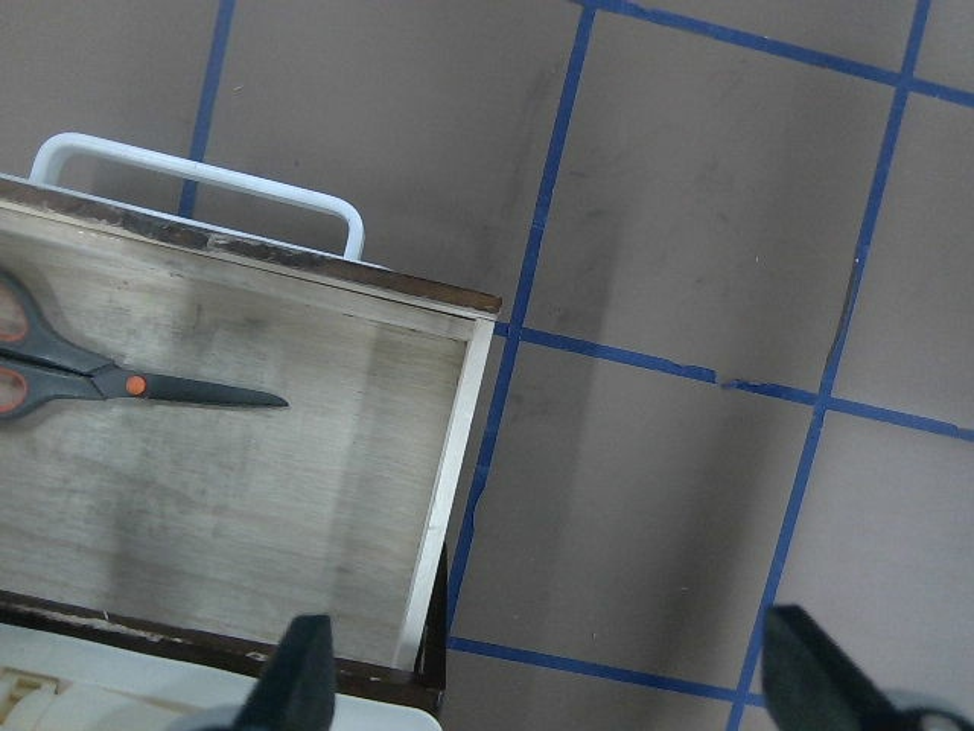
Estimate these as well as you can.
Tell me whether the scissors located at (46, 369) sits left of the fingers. yep
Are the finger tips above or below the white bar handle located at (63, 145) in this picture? below
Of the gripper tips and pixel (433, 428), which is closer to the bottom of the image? the gripper tips
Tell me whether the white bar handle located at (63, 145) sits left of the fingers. yep
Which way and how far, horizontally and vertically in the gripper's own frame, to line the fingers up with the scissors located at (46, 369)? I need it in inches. left: 9.8 inches / up: 1.4 inches
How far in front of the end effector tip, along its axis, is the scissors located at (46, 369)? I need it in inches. 8.5 inches
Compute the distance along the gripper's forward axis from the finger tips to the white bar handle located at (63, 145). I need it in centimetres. 20.3 centimetres
